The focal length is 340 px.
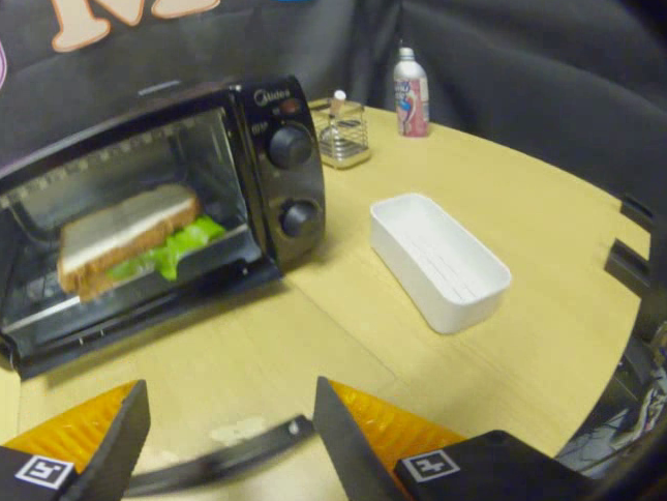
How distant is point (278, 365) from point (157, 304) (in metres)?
0.118

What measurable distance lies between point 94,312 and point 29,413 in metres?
0.145

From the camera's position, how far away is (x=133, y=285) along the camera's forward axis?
243mm

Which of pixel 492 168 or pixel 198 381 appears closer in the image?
pixel 198 381

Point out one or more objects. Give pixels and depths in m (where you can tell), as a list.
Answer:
- black toaster oven (280, 168): 0.246 m
- small wire holder (344, 135)
- bottle (410, 92): 0.550 m
- wooden table (528, 198)
- white rectangular tray (441, 260): 0.327 m

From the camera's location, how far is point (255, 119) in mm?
217

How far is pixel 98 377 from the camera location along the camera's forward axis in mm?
229

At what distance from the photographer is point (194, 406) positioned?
8.46 inches

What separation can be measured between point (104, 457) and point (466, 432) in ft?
0.719

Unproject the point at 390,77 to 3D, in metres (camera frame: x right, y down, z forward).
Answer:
(0.205, -0.570, 0.873)

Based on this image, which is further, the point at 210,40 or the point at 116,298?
the point at 210,40

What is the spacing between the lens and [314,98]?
76.7cm

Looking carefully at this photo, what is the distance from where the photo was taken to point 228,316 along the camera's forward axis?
11.48 inches

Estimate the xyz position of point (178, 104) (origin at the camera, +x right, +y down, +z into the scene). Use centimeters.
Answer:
(-9.3, -11.0, 18.2)

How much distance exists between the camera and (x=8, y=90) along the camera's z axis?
0.330 meters

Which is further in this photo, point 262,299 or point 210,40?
point 210,40

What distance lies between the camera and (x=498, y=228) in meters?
0.375

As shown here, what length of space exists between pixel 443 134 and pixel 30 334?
75.2cm
